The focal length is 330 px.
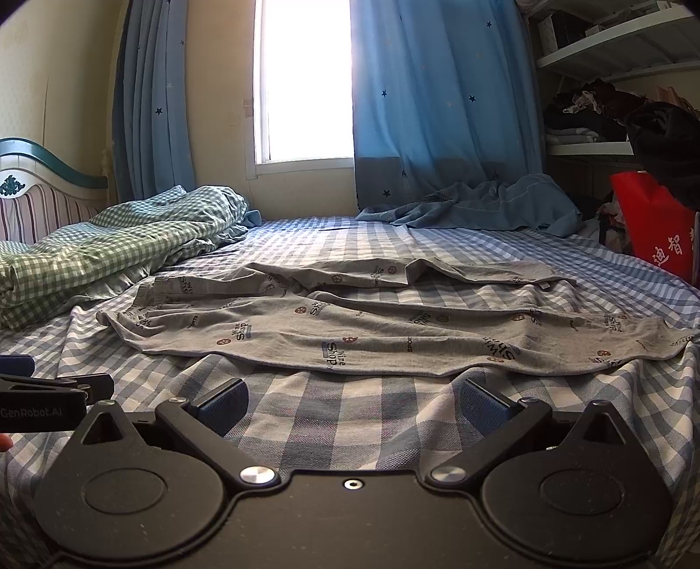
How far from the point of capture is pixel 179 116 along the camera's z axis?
1236 mm

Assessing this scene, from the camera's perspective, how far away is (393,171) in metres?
1.450

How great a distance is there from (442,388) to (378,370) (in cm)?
6.0

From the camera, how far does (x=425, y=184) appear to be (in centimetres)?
145.3

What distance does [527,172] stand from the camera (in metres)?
1.316

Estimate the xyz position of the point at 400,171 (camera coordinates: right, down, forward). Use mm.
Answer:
(214, -617, 1453)

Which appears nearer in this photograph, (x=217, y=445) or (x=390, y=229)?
(x=217, y=445)

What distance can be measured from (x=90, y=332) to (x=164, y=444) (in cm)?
47.5

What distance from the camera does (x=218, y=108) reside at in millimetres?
1297

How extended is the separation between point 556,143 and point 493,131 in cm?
32.3

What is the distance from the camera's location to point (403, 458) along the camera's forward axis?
0.179 meters

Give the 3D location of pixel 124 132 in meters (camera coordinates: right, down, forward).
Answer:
(-1.136, -0.833, 1.151)

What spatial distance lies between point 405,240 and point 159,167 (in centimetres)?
121.8

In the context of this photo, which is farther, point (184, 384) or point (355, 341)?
point (355, 341)

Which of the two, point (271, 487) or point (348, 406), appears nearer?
point (271, 487)

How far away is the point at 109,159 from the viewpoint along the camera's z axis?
1.267 meters

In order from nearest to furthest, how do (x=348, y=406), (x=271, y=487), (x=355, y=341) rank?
(x=271, y=487) < (x=348, y=406) < (x=355, y=341)

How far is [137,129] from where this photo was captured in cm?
114.7

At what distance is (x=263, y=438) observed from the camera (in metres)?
0.210

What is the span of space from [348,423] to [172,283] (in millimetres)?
418

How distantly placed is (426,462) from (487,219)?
1171mm

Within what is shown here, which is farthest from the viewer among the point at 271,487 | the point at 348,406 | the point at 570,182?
the point at 570,182

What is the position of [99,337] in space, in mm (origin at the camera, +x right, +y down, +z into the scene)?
(-376, 53, 370)
